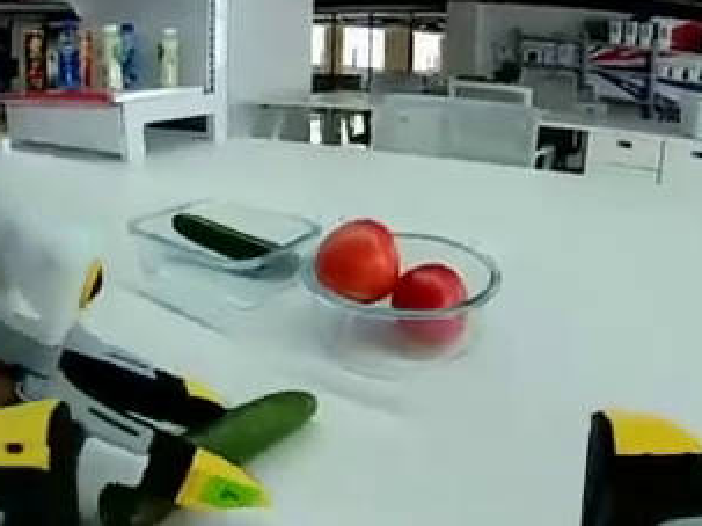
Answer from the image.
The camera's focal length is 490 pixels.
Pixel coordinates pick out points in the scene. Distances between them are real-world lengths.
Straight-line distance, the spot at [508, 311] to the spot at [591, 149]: 205cm.
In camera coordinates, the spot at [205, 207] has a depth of 59cm.
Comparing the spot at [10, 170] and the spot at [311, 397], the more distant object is the spot at [10, 170].
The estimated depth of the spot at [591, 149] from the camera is 216cm.
